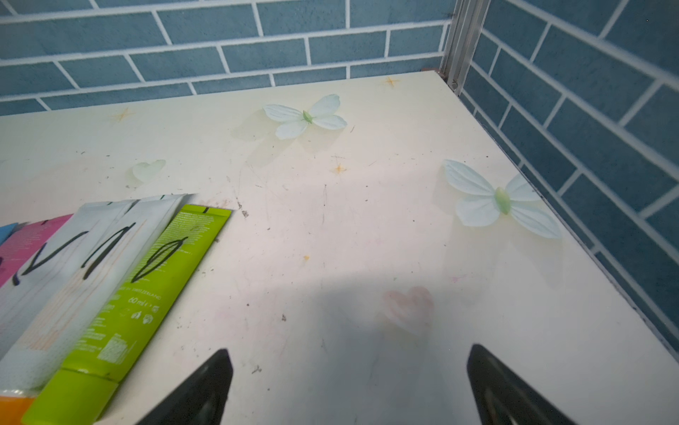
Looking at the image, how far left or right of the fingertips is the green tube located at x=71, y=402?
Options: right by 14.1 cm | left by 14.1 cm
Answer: left by 14.1 cm
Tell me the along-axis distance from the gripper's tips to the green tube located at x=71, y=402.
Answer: 0.7 cm
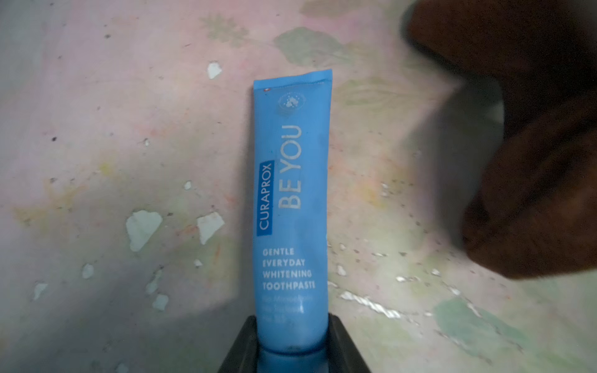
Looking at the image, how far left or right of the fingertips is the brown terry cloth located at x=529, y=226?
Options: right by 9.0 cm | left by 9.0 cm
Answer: right by 9.0 cm
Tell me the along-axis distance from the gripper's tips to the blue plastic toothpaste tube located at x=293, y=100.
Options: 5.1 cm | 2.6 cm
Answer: 5.1 cm
